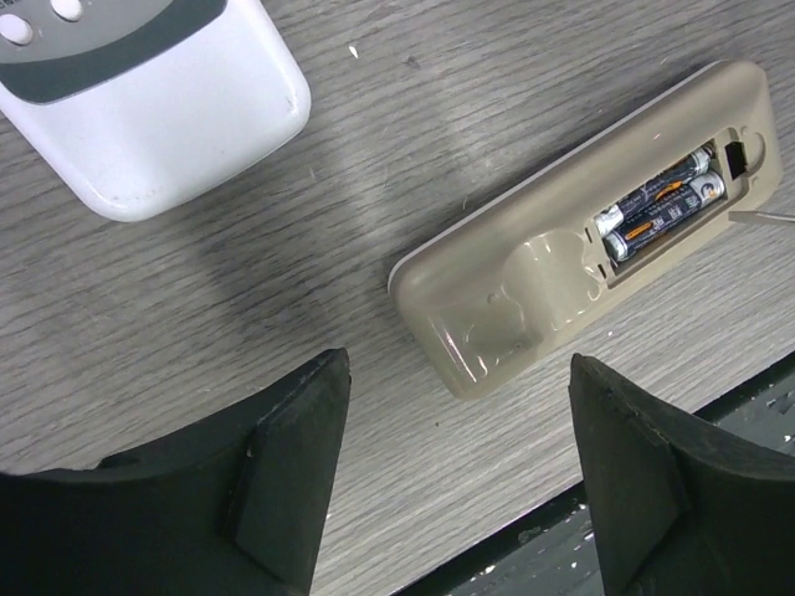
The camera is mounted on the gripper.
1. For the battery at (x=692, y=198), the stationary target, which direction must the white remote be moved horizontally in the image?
Right.
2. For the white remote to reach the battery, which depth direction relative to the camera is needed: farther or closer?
Farther.
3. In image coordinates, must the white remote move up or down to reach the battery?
Down.
